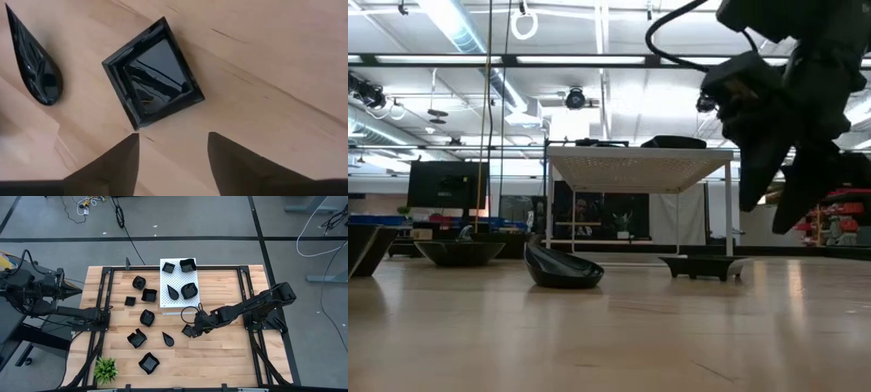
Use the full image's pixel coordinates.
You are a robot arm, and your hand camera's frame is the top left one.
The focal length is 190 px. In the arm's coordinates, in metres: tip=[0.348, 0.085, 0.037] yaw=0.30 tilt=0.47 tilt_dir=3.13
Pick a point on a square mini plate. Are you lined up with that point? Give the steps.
Square mini plate: pixel (154, 73)
Spot straight below the gripper: (197, 119)
Error right in the picture ≈ -0.034 m
Error up in the picture ≈ 0.036 m
Picture right, in the arm's axes = (cos(yaw), sin(yaw)) = (cos(0.30), sin(0.30)) = (0.955, 0.296)
Picture up, in the arm's axes = (-sin(yaw), cos(yaw)) = (-0.296, 0.955)
Move = error right * picture right + error up * picture up = -0.034 * (0.955, 0.296) + 0.036 * (-0.296, 0.955) = (-0.043, 0.024) m
Goal = tip + move = (0.348, 0.085) + (-0.043, 0.024) = (0.305, 0.109) m
Length of the move = sqrt((-0.043)^2 + 0.024^2) = 0.049 m
Lined up (within 0.02 m)? 0.049 >= 0.02, so no
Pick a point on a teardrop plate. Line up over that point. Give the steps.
Teardrop plate: pixel (33, 61)
Spot straight below the gripper: (197, 119)
Error right in the picture ≈ -0.159 m
Error up in the picture ≈ 0.046 m
Picture right, in the arm's axes = (cos(yaw), sin(yaw)) = (cos(0.30), sin(0.30)) = (0.955, 0.296)
Picture up, in the arm's axes = (-sin(yaw), cos(yaw)) = (-0.296, 0.955)
Move = error right * picture right + error up * picture up = -0.159 * (0.955, 0.296) + 0.046 * (-0.296, 0.955) = (-0.165, -0.003) m
Goal = tip + move = (0.348, 0.085) + (-0.165, -0.003) = (0.183, 0.082) m
Length of the move = sqrt((-0.165)^2 + (-0.003)^2) = 0.165 m
Already lined up (within 0.02 m)? 0.165 >= 0.02, so no
